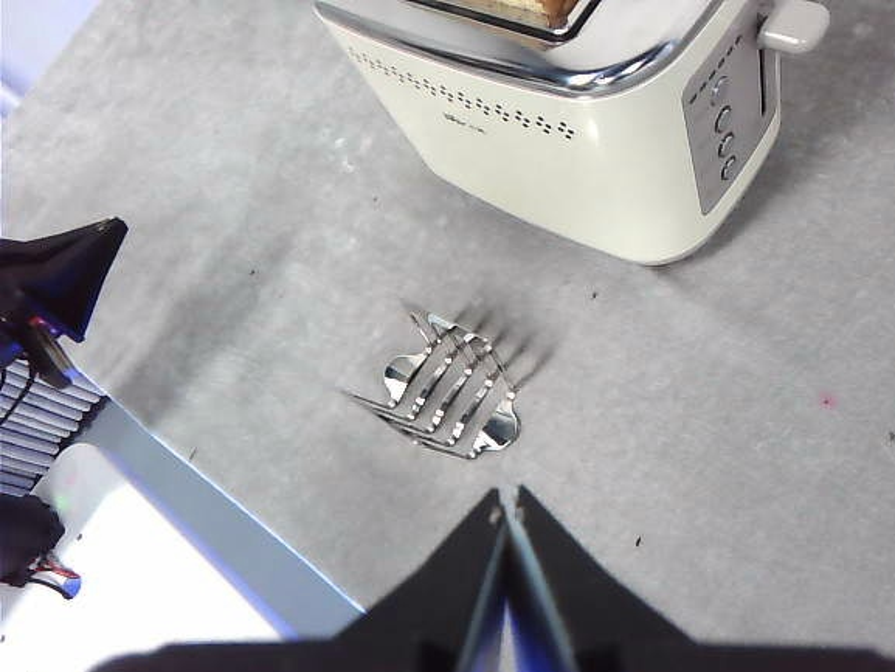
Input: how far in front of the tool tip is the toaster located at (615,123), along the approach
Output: Looks like 24.0 cm.
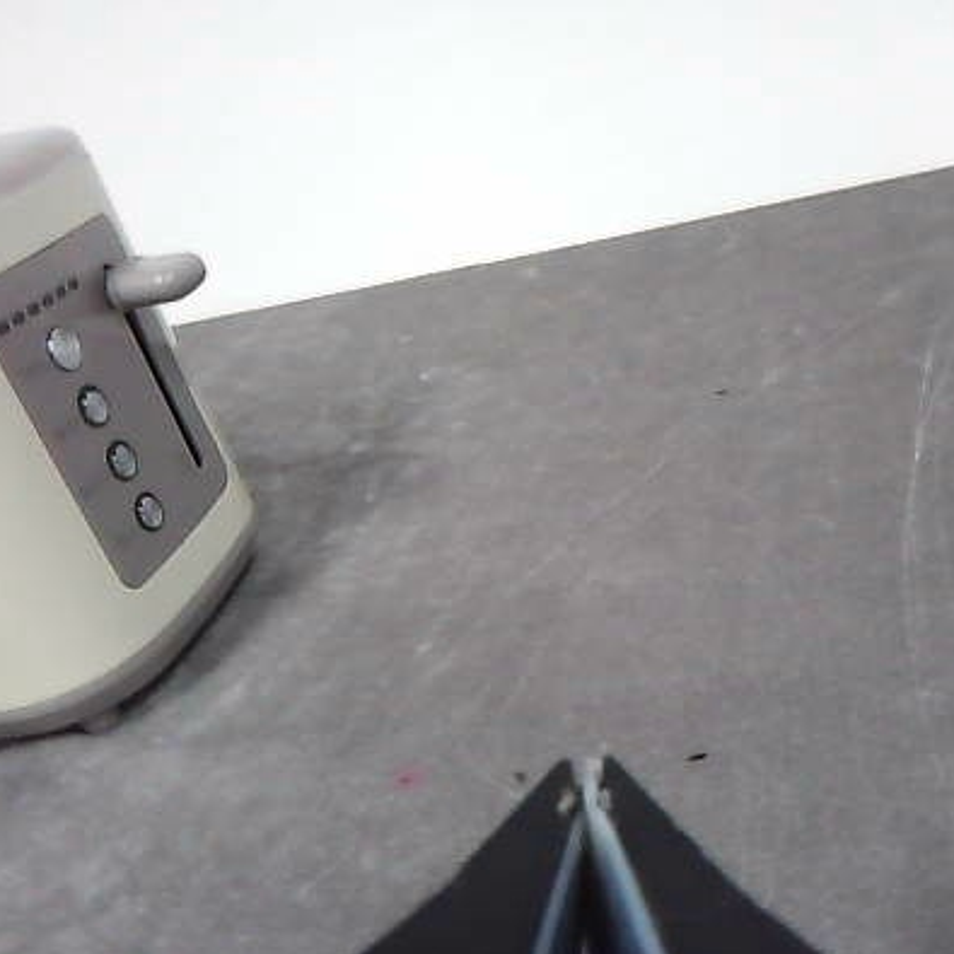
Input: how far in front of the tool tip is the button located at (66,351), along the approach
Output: Looks like 25.4 cm.
